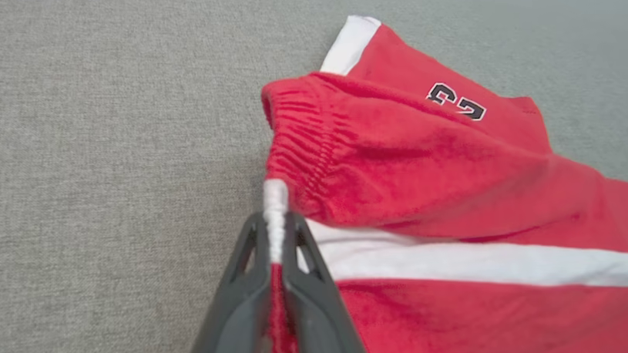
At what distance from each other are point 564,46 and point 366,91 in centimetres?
36.9

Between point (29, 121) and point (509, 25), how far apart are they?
0.41 m

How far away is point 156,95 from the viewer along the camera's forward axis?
18.8 cm

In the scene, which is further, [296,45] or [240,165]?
[296,45]

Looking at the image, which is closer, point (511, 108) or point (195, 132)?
point (195, 132)

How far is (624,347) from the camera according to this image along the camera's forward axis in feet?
0.60

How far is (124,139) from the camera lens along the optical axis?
16.7 centimetres

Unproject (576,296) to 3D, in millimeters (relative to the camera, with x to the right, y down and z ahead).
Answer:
(111, 51, 169)

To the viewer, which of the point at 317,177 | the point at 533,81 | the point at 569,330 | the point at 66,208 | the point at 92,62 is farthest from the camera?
the point at 533,81

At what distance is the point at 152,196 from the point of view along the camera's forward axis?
15.5 cm

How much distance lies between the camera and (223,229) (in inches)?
6.15

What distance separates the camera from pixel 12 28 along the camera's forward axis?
0.19m

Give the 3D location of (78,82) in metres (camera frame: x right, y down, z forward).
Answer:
(-0.118, -0.047, 0.179)

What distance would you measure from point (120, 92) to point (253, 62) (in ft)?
0.26

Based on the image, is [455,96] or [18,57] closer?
[18,57]

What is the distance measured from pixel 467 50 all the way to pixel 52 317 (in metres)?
0.33

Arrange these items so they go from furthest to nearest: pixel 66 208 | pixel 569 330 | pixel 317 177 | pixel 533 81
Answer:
pixel 533 81 → pixel 569 330 → pixel 66 208 → pixel 317 177

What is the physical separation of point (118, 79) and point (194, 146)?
5.9cm

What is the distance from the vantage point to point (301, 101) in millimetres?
115

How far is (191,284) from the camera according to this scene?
14.0 centimetres

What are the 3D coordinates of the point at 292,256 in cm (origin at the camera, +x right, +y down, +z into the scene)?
(-0.5, 1.8, 8.4)

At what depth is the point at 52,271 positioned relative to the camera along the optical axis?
128 millimetres

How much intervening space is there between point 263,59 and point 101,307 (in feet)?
0.53
